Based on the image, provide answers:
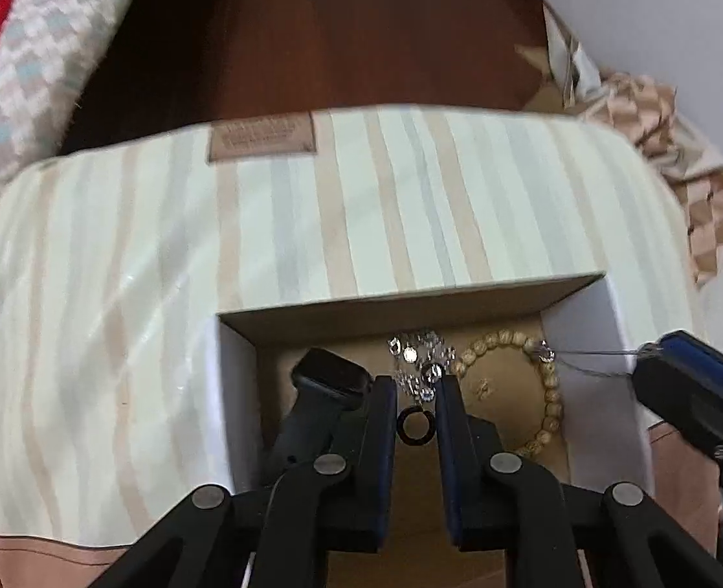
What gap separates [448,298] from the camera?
0.166 meters

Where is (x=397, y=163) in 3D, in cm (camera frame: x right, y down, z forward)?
(2.3, -8.7, 25.4)

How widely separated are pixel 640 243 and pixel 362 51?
90.6 centimetres

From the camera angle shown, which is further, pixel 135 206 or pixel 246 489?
pixel 135 206

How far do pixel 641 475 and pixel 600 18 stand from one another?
1.162 m

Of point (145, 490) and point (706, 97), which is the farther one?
point (706, 97)

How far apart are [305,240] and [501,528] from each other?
0.196 m

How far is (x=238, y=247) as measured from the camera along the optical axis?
0.754 feet

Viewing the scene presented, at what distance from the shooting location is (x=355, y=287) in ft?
0.750

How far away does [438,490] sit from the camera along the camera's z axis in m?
0.197

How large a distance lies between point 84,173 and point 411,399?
0.286 meters

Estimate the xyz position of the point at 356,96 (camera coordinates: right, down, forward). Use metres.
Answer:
(-0.021, -0.457, 0.846)

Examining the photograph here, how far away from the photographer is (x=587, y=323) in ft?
0.592

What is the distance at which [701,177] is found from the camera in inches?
19.73

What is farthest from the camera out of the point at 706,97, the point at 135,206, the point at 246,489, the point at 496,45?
the point at 496,45

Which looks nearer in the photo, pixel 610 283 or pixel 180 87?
pixel 610 283

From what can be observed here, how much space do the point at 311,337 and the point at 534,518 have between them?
151 mm

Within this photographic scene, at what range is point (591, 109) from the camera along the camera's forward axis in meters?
0.564

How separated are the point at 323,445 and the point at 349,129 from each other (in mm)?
206

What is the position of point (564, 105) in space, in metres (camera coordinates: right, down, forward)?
(0.375, -0.359, 0.616)

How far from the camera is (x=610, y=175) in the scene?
26.1 centimetres

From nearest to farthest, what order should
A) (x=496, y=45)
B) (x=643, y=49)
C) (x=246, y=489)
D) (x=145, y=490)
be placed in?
1. (x=246, y=489)
2. (x=145, y=490)
3. (x=643, y=49)
4. (x=496, y=45)

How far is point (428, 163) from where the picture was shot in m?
0.256
